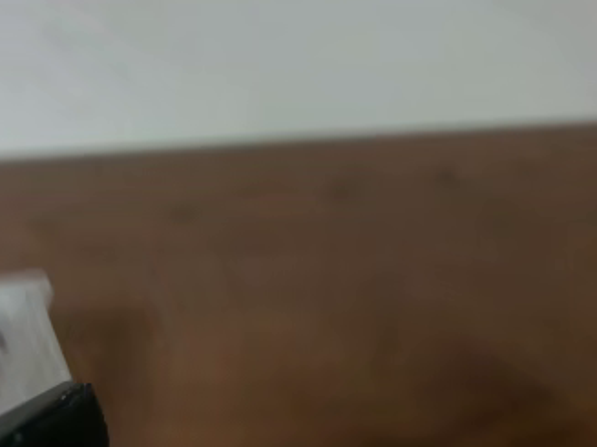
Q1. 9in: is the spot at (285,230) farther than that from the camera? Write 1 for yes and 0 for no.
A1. 1

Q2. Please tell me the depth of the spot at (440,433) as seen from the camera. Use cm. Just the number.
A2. 32.5

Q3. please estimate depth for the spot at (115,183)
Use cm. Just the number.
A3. 54.7

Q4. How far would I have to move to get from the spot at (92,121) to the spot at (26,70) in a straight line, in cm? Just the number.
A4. 6.7

